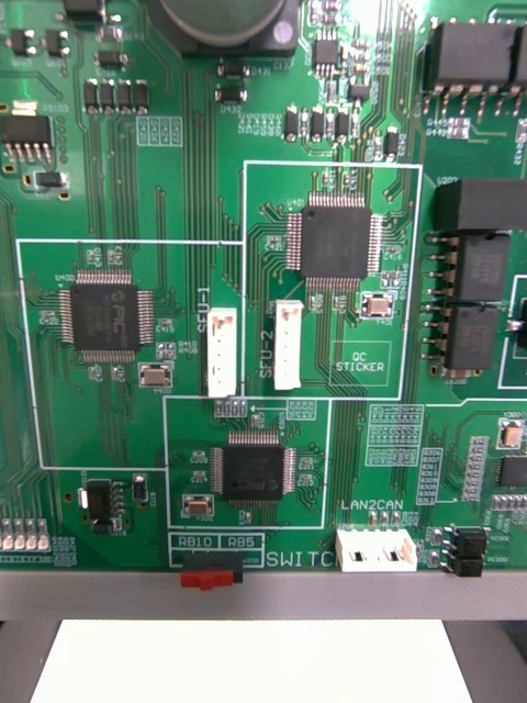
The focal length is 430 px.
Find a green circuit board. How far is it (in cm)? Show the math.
Pixel: (139, 201)
Opposite edges: (263, 42), (263, 568)
Size in the image = 568 - 42 = 526 px
Actual size ≈ 8.1 cm
Depth = focal length * actual size / size in the image = 430 * 8.1 / 526 = 6.6 cm
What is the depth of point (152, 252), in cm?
6.3
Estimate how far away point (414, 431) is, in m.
0.07
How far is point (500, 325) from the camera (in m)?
0.07
